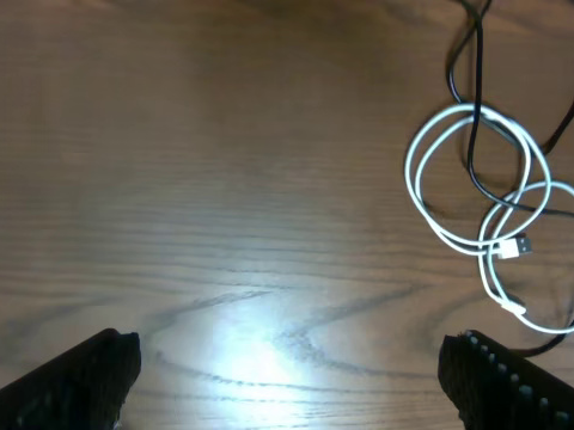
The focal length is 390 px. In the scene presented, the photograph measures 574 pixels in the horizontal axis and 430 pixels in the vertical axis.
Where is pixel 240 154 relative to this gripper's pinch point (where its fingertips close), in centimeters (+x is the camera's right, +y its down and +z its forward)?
(-3.0, -7.3, 15.8)

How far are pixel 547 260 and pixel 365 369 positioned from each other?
0.165 m

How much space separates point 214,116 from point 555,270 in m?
0.283

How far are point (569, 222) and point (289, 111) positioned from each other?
0.760 ft

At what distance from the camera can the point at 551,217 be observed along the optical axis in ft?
0.954

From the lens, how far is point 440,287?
29.0cm

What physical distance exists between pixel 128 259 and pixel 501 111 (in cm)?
27.6

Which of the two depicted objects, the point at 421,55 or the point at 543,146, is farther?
the point at 543,146

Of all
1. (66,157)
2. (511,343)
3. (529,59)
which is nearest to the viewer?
(66,157)

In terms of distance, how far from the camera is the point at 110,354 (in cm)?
8.8

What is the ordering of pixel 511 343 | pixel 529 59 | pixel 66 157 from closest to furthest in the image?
pixel 66 157 < pixel 529 59 < pixel 511 343

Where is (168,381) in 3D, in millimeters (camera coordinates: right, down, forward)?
(-85, 119, 277)

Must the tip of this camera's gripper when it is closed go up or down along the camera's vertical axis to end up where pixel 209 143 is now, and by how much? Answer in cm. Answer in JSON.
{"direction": "up", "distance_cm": 7.9}

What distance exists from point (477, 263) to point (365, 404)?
139 millimetres

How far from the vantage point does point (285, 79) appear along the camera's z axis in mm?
248

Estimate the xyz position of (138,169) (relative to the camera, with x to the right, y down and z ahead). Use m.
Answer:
(-0.094, -0.029, 0.247)

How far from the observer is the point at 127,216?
252mm

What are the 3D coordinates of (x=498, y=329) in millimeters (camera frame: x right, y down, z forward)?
(167, 90, 303)

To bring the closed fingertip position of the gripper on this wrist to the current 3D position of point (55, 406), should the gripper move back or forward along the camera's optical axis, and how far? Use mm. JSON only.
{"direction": "back", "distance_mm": 27}

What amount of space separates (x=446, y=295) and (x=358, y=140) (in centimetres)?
13.7

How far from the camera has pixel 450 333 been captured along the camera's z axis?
0.298m

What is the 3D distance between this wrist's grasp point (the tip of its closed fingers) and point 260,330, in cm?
19.0

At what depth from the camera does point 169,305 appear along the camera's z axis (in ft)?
0.874

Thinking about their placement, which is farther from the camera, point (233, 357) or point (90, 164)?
point (233, 357)

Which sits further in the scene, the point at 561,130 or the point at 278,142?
the point at 561,130

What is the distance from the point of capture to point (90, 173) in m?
0.244

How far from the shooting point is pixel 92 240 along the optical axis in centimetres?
25.2
